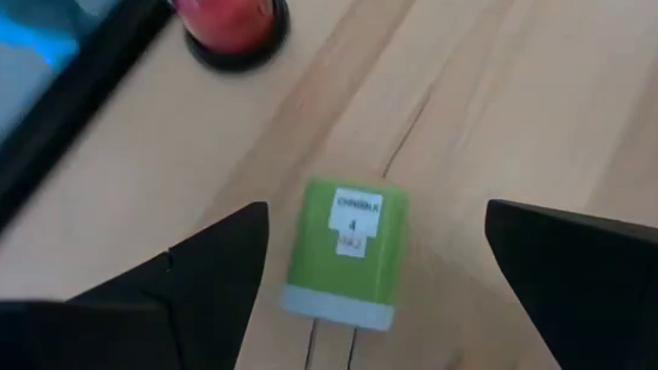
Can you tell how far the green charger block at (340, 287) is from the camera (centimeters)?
10.8 centimeters.
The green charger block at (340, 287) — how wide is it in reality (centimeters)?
3.1 centimeters.
